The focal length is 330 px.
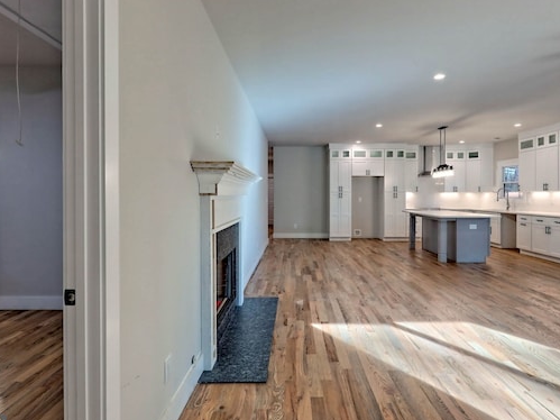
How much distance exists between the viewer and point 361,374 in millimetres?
2437

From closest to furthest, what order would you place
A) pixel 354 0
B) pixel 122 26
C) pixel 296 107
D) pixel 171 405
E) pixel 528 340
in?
pixel 122 26
pixel 171 405
pixel 354 0
pixel 528 340
pixel 296 107

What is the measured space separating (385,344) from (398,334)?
0.28m

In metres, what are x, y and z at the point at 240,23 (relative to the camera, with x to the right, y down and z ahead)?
(-0.33, -1.61, 2.80)

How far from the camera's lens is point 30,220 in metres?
3.99

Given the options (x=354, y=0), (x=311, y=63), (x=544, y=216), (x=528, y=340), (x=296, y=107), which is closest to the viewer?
(x=354, y=0)

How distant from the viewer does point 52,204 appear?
13.0ft

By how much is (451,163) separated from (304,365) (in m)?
8.62

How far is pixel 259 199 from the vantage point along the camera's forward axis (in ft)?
23.3

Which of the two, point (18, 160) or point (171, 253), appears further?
point (18, 160)

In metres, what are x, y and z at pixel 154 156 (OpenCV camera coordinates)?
(-0.63, -0.27, 1.68)

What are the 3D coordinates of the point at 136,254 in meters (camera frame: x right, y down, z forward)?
(-0.64, 0.20, 1.51)

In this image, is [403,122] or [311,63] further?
[403,122]

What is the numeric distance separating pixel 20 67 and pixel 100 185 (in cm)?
390

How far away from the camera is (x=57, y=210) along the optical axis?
156 inches

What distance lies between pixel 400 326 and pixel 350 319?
1.64 feet

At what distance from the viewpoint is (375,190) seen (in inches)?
387

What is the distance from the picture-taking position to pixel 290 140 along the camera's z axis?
352 inches

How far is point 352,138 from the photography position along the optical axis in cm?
858

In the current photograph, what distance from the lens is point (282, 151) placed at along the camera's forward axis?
9912 millimetres

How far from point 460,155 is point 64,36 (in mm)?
10047

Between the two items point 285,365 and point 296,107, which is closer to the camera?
point 285,365

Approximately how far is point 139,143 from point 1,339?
2.86 metres
